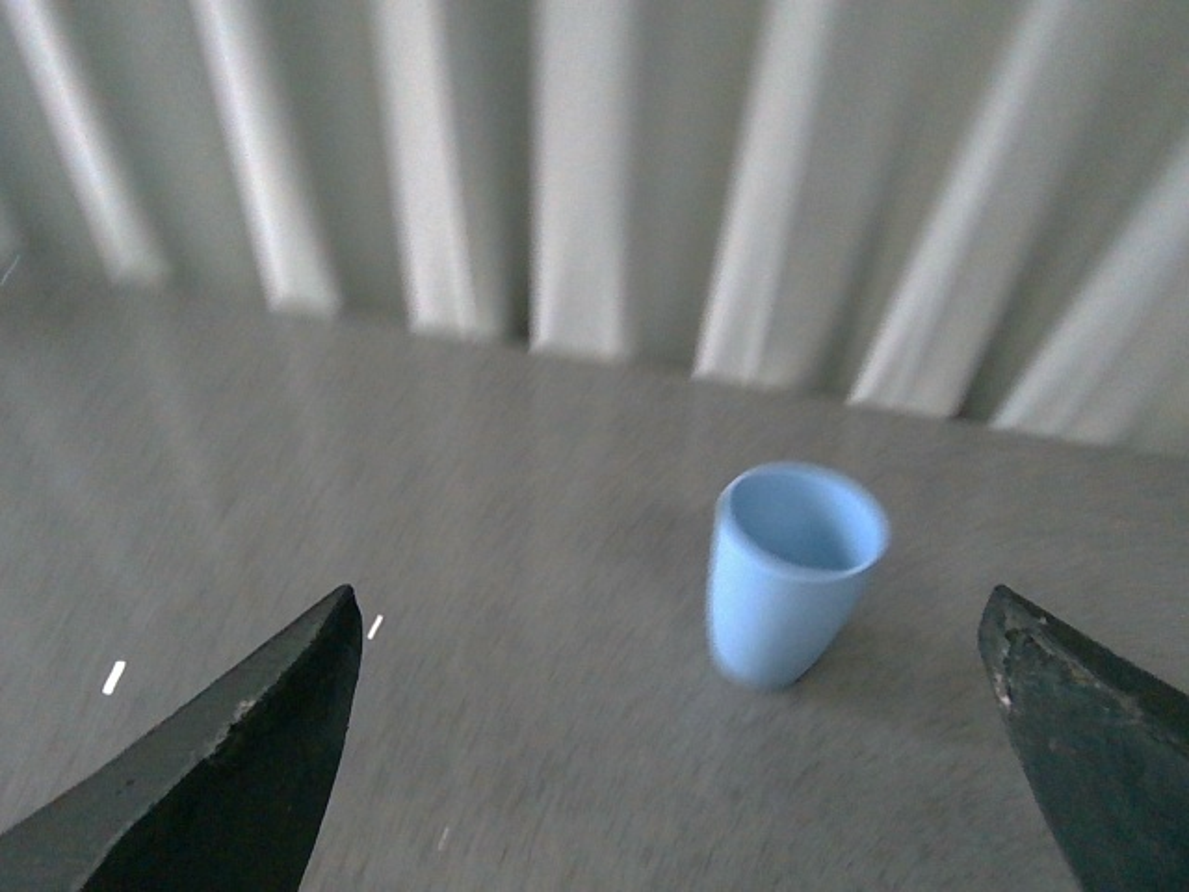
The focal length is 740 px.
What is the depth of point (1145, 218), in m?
0.483
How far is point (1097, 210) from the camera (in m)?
0.514
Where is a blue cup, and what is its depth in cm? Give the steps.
Location: (799, 547)
Edges: (726, 676), (828, 471)
Apparent size = √((828 - 726)² + (676 - 471)²) = 229 px
Real size ≈ 12.3 cm
Depth = focal length · real size / apparent size = 740 · 12.3 / 229 = 39.7 cm
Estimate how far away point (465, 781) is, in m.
0.347
